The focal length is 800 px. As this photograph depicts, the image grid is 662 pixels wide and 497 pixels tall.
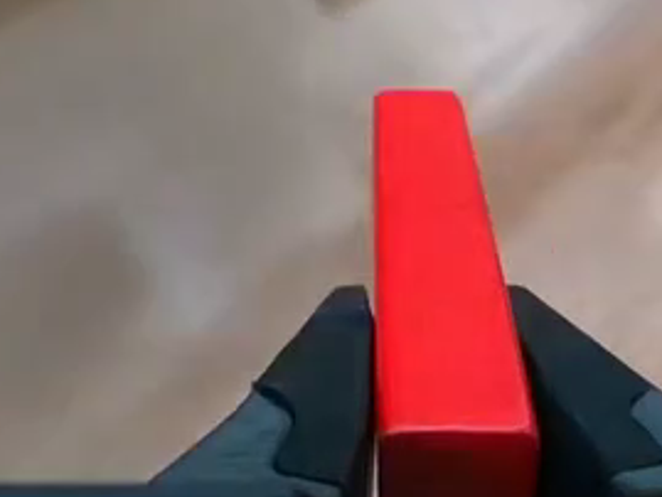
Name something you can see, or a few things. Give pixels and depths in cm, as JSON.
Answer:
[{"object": "red bar", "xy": [441, 321], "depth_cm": 8.7}]

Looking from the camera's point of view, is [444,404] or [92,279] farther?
[92,279]

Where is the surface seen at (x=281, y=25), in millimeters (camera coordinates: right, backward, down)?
(-14, -229, -65)

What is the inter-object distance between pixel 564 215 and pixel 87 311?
6.31 inches

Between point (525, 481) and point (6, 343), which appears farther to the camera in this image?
point (6, 343)

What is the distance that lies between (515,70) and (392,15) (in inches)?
1.99

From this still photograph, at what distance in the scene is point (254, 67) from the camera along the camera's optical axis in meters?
0.223

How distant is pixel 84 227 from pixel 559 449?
15.0 cm

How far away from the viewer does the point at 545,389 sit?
0.077m

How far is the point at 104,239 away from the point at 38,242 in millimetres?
15

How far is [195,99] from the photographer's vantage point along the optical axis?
0.700 ft

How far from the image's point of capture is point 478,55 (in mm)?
262

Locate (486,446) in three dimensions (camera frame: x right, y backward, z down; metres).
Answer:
(0.014, -0.074, 0.018)

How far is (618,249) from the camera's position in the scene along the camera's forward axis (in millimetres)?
280

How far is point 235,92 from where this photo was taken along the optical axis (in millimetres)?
219

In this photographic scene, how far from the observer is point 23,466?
0.600ft

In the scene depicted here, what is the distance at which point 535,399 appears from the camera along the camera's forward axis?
0.078 m

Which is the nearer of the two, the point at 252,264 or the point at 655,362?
the point at 252,264
